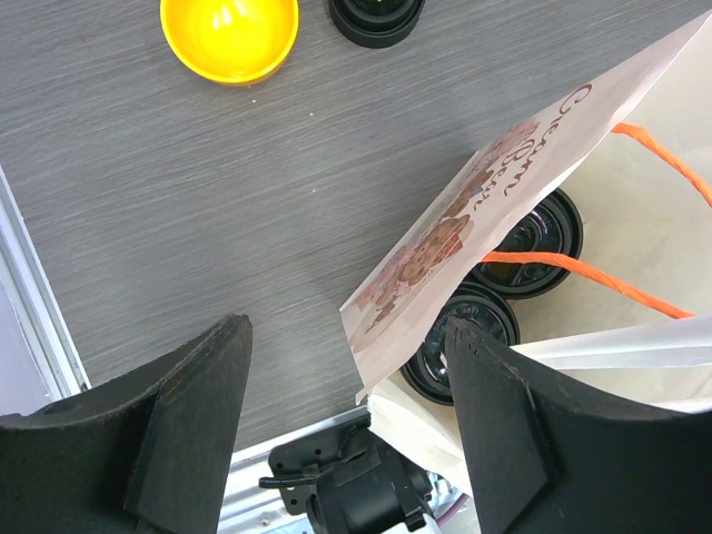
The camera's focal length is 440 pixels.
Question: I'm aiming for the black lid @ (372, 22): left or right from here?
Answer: Right.

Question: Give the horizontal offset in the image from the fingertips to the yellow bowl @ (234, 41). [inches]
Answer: Left by 4.1 in.

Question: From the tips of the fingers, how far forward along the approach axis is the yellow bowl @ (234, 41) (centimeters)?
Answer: 32.9 cm.

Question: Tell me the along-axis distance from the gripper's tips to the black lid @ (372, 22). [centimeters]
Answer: 32.9 cm.

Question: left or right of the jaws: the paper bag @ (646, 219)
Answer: Right.

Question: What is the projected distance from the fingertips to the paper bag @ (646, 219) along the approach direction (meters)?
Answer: 0.133 m.

